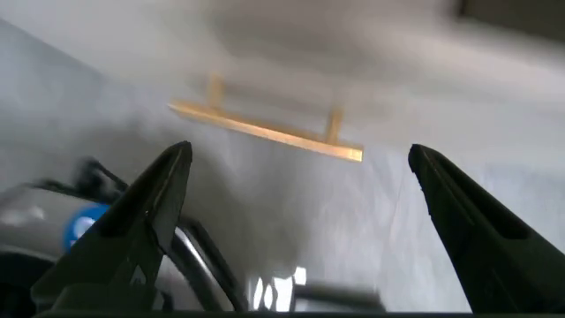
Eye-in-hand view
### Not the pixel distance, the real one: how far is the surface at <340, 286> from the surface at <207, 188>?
The actual distance between the surface at <340, 286> and the surface at <207, 188> is close to 37.5 cm.

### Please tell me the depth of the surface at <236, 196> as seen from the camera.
In camera coordinates, the surface at <236, 196> has a depth of 65.5 cm.

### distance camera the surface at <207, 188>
Looking through the camera, the surface at <207, 188> is about 66.0 cm away.

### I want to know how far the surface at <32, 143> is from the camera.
The camera is separated from the surface at <32, 143> by 63.1 cm.

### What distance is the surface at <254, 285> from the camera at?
Measured from the camera, the surface at <254, 285> is 65.6 cm away.

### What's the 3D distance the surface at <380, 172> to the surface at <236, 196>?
Going straight from the surface at <380, 172> to the surface at <236, 196> covers 32.7 cm.

